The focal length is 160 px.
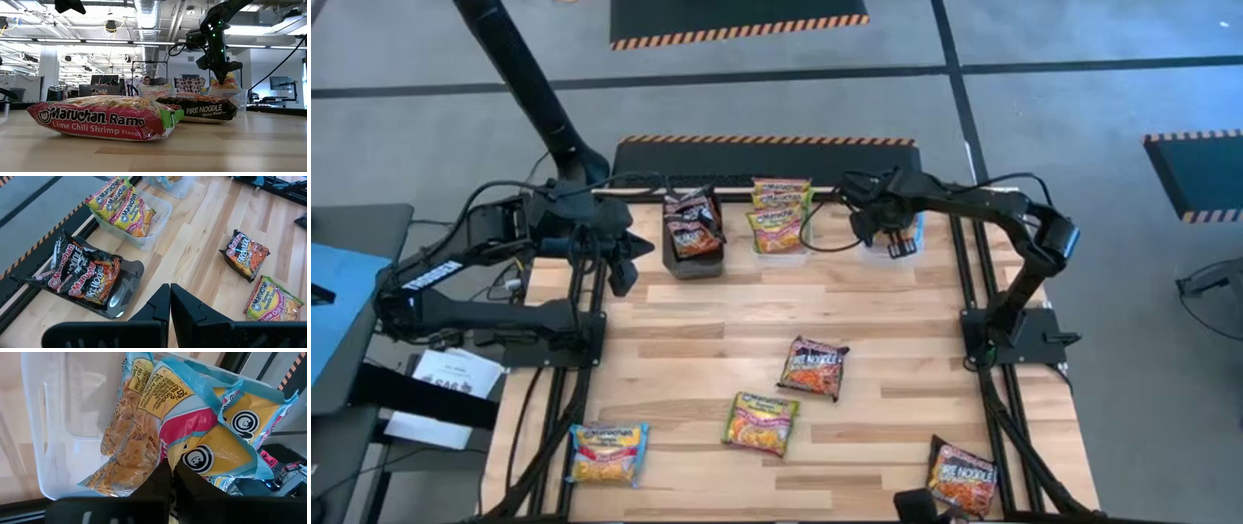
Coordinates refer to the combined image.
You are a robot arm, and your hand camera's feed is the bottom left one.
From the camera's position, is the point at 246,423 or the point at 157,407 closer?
the point at 157,407

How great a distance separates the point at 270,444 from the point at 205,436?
272.2 centimetres

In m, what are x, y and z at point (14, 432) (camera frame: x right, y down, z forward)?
(-0.150, -0.007, 0.162)

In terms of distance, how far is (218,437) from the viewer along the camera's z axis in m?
0.108

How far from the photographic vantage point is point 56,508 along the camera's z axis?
0.115ft

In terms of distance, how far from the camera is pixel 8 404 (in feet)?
0.471

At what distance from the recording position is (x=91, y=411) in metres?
0.172

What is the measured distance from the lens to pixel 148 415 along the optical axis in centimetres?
11.3

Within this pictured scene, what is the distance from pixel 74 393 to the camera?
154mm

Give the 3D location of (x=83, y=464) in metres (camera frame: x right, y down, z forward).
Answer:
(-0.102, 0.036, 0.219)

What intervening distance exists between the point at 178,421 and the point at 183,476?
0.040 m

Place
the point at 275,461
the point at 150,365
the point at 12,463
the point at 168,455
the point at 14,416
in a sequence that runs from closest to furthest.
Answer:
1. the point at 168,455
2. the point at 150,365
3. the point at 14,416
4. the point at 12,463
5. the point at 275,461

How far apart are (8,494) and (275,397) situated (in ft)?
1.112

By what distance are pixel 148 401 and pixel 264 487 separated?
8.387 feet

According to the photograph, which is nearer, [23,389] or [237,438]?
[237,438]

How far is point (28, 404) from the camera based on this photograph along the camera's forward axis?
0.149m

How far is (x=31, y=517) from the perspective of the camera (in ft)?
0.781
